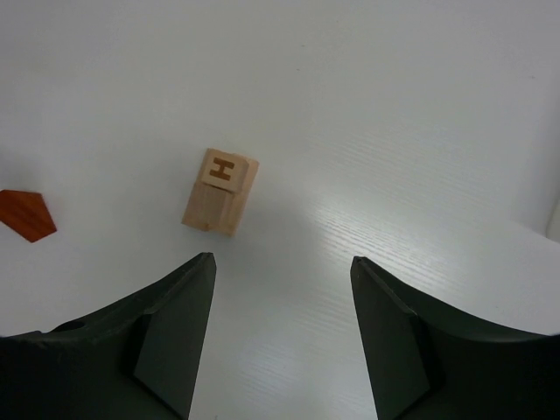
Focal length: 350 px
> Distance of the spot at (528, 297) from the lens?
32.0 centimetres
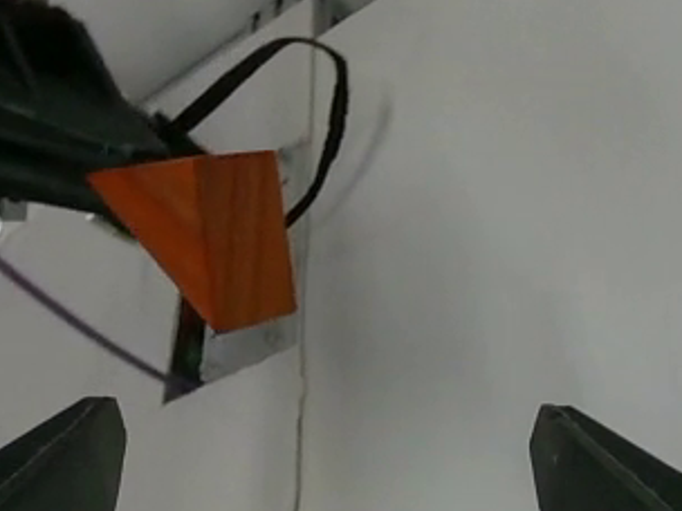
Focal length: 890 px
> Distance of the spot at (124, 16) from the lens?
92.8 centimetres
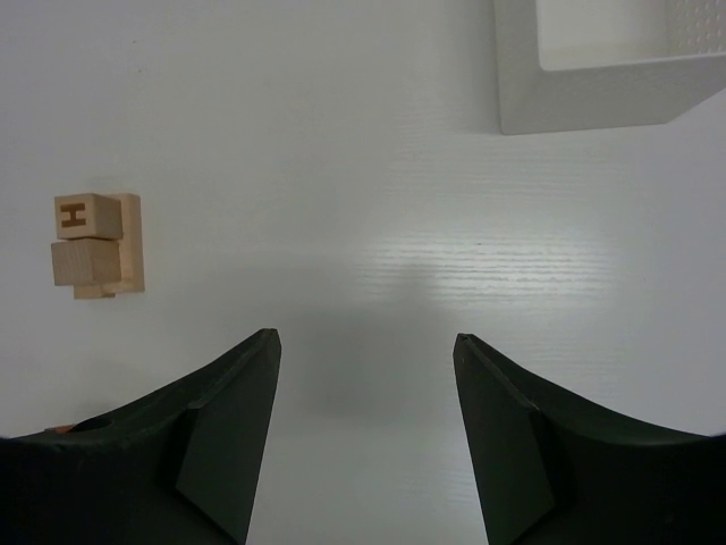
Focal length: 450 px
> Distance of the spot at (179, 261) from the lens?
34.2 centimetres
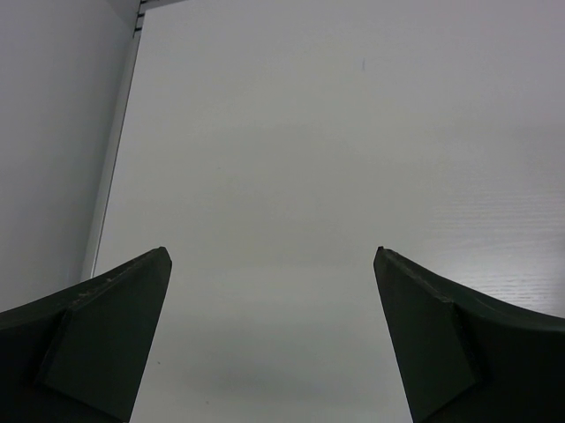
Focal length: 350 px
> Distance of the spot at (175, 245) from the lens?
40.6 centimetres
